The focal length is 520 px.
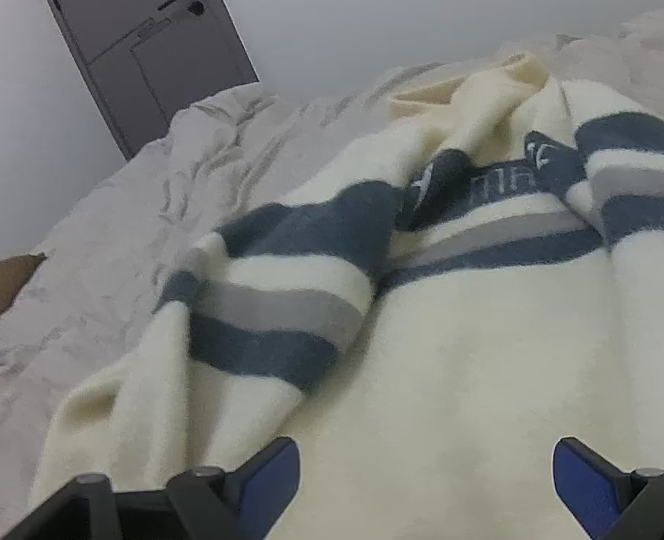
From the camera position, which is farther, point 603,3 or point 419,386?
point 603,3

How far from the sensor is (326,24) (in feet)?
4.329

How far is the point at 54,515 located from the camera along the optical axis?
0.245ft

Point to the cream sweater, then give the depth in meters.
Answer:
[489,393], 0.246 meters

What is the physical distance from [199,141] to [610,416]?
0.740m

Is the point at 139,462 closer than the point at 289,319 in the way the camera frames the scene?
Yes

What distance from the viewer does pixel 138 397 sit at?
0.950 feet

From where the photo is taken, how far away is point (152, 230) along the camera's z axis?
2.207ft

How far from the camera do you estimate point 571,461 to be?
11.1cm

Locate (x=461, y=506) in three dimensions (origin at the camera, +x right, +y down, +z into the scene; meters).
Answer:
(0.051, 0.097, 0.198)

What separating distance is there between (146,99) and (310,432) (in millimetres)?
1822

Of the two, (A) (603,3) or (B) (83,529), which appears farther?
(A) (603,3)

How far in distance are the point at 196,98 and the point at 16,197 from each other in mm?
744

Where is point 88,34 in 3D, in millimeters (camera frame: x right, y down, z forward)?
(-966, -906, 1752)

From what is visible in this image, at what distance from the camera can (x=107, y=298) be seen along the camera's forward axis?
593 millimetres

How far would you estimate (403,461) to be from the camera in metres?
0.232

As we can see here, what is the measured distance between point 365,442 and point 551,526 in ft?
0.345

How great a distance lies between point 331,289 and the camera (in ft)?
1.071
